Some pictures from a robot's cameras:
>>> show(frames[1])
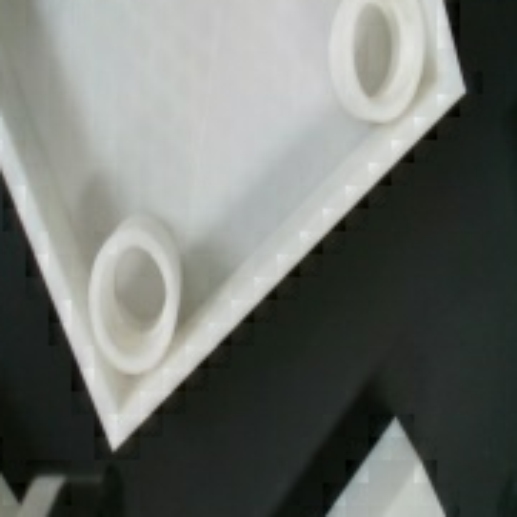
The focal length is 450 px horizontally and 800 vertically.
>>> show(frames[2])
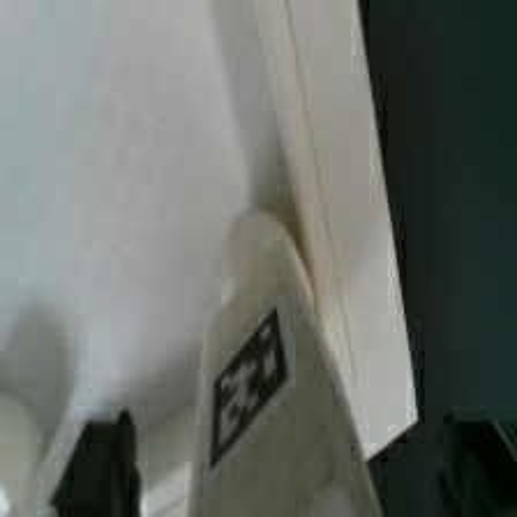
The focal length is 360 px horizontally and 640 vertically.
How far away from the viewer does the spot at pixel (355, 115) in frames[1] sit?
Roughly 7.4 inches from the viewpoint.
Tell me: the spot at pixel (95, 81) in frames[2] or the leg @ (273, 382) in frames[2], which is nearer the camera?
The leg @ (273, 382) in frames[2] is closer.
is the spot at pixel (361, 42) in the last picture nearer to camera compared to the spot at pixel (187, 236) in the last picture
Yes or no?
yes
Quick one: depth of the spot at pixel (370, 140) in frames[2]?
That's 4.7 inches.
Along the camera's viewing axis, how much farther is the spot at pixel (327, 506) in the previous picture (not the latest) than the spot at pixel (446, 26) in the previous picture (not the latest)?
The spot at pixel (327, 506) in the previous picture (not the latest) is 1.8 inches farther back.
